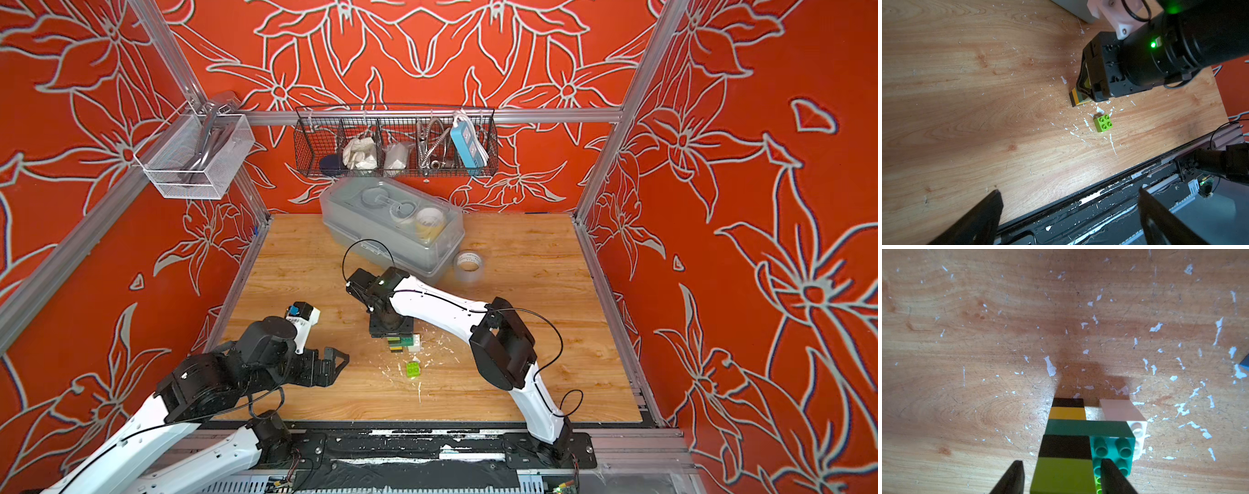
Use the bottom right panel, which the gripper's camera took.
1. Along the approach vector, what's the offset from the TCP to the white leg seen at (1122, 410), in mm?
Measured along the approach axis, the fingertips are short of the white leg seen at (1122, 410) by 51 mm.
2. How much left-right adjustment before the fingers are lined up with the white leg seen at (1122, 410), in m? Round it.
Measured sideways from the fingers, the position of the white leg seen at (1122, 410) is 0.05 m to the right.
